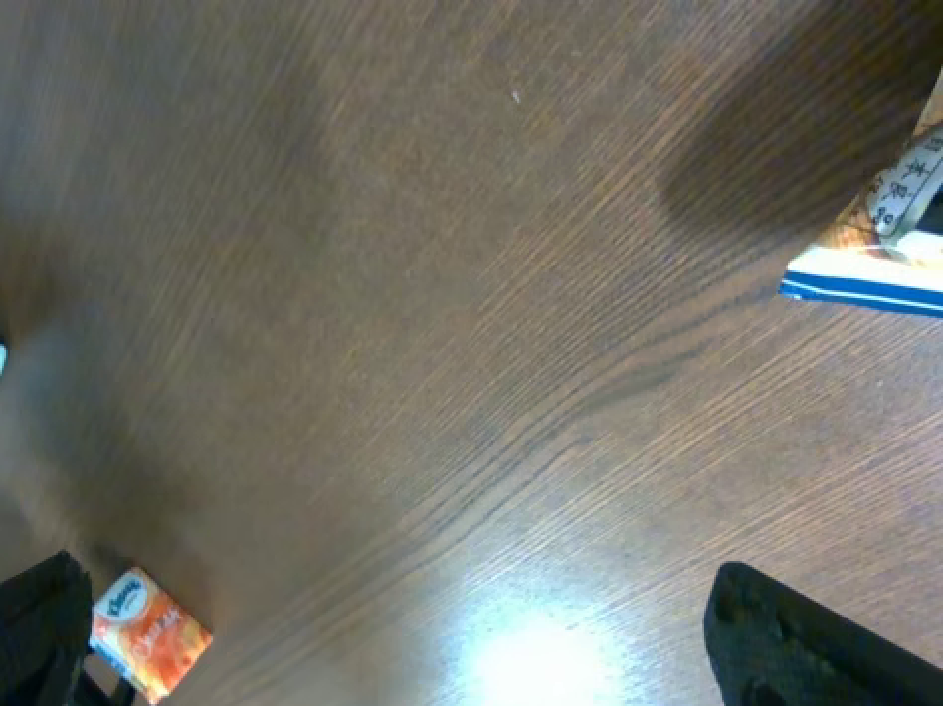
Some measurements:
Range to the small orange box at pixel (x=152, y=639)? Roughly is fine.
17 inches
